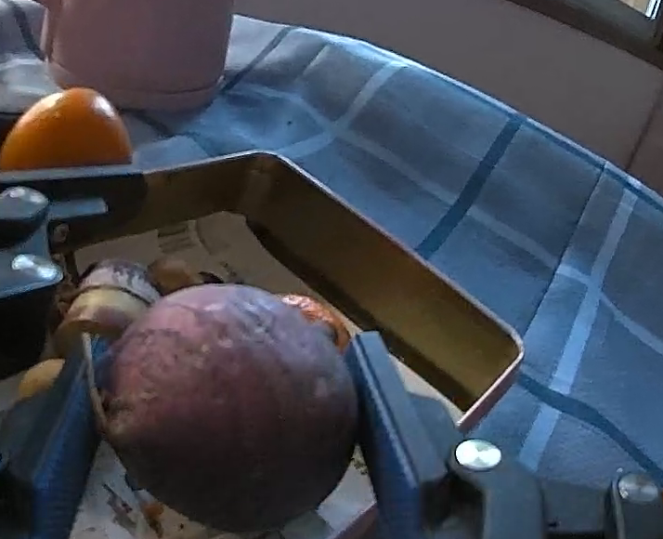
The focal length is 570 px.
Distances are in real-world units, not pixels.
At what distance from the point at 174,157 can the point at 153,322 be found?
22.7 centimetres

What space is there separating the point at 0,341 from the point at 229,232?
0.193 meters

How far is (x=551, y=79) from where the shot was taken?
5.519 feet

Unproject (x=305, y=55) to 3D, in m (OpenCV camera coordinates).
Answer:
(-0.017, -0.171, 0.435)

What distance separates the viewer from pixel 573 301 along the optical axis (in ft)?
1.041

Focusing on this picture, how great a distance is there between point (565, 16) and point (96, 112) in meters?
1.771

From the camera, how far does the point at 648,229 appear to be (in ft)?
1.172

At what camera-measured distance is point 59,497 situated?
0.075 metres

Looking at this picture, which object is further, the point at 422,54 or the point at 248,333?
the point at 422,54

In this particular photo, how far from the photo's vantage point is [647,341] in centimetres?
31.4

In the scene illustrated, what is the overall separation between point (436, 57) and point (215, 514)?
1.481m

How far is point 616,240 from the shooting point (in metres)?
0.356

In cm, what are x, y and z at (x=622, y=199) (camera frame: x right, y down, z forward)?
(21.1, -4.3, 36.9)

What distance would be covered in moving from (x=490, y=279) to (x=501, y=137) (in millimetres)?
127

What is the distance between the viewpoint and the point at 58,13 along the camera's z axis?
1.077ft

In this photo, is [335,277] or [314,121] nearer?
[335,277]

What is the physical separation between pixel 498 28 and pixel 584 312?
4.486ft

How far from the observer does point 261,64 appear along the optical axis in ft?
1.437

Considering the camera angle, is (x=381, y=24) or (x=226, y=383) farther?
(x=381, y=24)

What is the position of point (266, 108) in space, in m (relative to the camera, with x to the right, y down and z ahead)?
(-0.045, -0.116, 0.396)

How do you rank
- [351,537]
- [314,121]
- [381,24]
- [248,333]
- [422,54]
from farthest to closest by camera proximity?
1. [422,54]
2. [381,24]
3. [314,121]
4. [351,537]
5. [248,333]

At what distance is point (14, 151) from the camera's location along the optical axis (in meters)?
0.127

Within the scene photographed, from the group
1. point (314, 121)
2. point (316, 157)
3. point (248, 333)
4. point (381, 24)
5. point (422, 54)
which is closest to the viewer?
point (248, 333)
